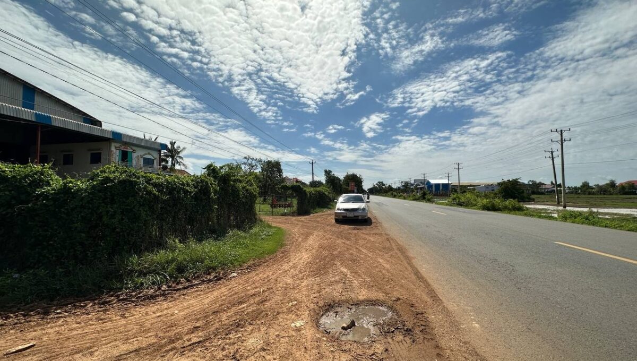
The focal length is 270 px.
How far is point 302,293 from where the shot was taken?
4598 mm

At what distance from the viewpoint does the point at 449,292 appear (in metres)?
4.55

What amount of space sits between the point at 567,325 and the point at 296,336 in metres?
3.31

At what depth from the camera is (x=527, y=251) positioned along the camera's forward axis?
7.13 m

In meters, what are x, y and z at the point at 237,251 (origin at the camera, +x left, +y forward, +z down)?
(2.21, 7.21, 1.94)

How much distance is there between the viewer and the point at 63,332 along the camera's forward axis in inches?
134

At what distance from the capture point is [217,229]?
966 centimetres

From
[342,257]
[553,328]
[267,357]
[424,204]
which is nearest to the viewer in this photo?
[267,357]

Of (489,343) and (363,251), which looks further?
(363,251)

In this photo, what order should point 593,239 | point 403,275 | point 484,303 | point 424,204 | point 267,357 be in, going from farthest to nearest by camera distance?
point 424,204, point 593,239, point 403,275, point 484,303, point 267,357

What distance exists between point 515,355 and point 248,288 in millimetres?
3999

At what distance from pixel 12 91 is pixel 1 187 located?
2278 centimetres

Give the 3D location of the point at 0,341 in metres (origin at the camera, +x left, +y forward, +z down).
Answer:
(3.77, 3.15, 1.91)

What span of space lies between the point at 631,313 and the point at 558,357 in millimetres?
1895

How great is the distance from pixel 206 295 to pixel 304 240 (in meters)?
5.35

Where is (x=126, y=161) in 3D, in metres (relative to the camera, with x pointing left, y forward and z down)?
(16.04, 22.17, -1.62)

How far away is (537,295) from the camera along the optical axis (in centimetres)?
421

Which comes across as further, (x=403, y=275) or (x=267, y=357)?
(x=403, y=275)

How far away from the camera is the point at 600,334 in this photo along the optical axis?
9.93 feet

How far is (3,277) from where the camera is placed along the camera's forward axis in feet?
15.3

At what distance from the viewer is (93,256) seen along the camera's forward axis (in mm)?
5316

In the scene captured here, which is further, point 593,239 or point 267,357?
point 593,239

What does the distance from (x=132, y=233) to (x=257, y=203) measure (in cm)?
2761
